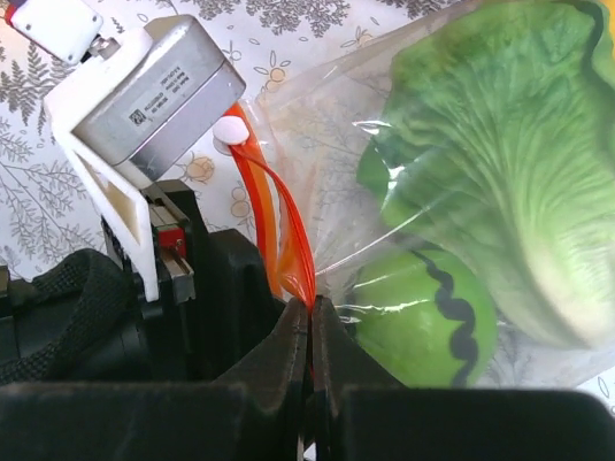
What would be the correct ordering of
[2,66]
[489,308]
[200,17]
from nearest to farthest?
[489,308] → [200,17] → [2,66]

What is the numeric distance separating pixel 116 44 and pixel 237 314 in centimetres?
8.2

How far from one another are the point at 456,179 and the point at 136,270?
139mm

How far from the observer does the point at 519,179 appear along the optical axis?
0.19 meters

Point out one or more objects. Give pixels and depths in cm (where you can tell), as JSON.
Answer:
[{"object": "leafy cabbage", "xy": [510, 154], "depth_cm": 18.6}, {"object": "green ball", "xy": [424, 327], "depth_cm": 20.2}, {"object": "clear zip-top bag", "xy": [332, 120]}]

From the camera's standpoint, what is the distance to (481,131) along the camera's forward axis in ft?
0.62

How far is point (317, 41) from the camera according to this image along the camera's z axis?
298 mm

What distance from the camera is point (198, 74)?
12.8 centimetres

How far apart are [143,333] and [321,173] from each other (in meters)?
0.18

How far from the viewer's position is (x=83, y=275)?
15.0 centimetres

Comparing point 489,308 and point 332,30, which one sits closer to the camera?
point 489,308

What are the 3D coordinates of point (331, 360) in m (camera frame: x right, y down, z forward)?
(0.005, 0.026, 0.090)

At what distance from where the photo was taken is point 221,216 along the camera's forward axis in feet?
1.01

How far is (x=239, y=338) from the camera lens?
14.0 centimetres

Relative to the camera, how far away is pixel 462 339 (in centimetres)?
20.4

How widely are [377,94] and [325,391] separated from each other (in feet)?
0.80

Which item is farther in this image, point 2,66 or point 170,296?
point 2,66

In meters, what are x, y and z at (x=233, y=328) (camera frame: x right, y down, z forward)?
(-0.023, 0.030, 0.139)
